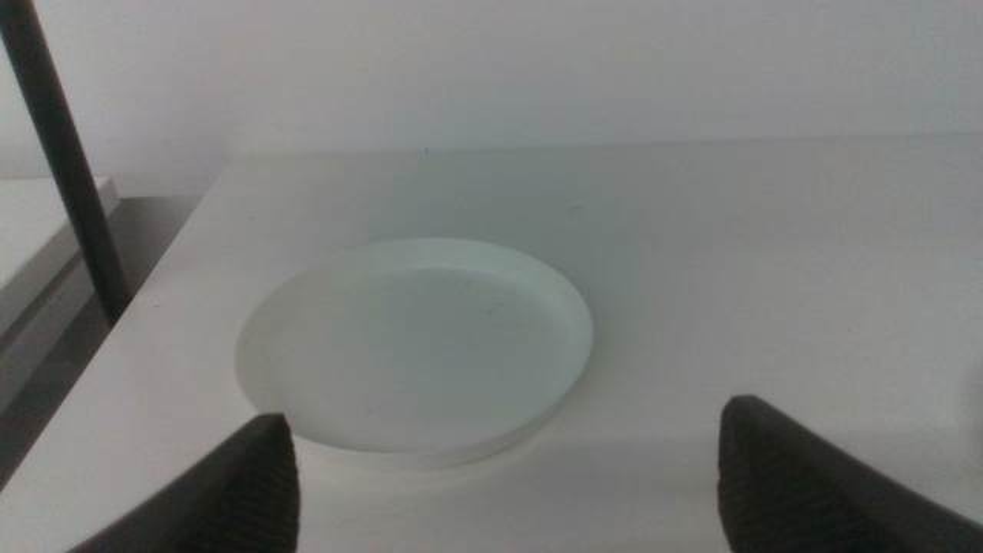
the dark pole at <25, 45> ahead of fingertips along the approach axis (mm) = 307
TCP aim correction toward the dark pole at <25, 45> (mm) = 260 to the left, 48 up
